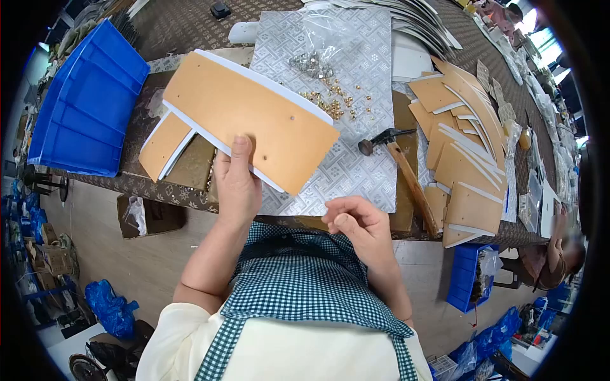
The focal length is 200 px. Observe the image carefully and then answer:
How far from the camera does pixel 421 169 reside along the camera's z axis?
36.8 cm

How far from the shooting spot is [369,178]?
34.9cm

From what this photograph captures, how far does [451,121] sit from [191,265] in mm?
634

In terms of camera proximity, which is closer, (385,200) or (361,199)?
(361,199)

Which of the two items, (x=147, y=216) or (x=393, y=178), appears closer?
(x=393, y=178)

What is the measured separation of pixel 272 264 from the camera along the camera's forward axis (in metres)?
0.313

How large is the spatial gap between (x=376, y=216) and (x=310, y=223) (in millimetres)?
138

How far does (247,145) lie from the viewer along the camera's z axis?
8.57 inches

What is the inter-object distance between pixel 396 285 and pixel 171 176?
18.99 inches

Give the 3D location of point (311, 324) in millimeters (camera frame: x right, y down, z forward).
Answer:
(15, 144, 173)

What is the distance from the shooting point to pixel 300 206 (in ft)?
1.125

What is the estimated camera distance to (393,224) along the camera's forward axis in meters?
0.348

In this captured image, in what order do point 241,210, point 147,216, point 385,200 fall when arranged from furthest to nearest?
point 147,216 → point 385,200 → point 241,210

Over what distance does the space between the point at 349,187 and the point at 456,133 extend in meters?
0.320

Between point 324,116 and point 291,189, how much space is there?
9.8 cm

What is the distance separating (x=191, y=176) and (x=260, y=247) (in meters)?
0.240

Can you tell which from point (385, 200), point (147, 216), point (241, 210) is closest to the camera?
point (241, 210)

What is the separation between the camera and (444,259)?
3.570 ft

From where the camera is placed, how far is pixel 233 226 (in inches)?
9.70

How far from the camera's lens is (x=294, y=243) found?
49.1 centimetres

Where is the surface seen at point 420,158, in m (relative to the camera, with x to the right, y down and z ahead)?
(0.273, -0.071, 0.370)

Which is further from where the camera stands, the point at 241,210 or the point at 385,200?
the point at 385,200

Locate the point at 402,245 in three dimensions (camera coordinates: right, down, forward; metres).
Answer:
(0.672, 0.359, 1.090)
